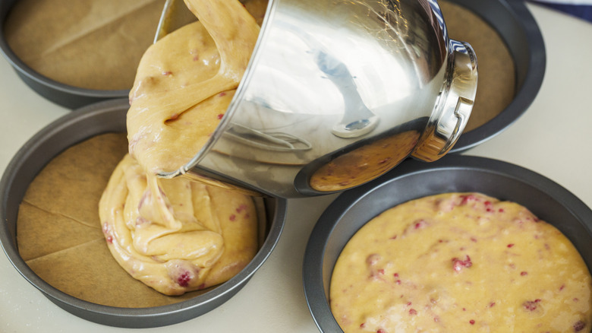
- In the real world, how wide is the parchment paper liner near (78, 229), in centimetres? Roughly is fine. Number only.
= 20
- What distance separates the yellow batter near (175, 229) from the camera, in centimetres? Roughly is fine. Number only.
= 72
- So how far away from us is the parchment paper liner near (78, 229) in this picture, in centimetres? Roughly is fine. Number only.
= 76
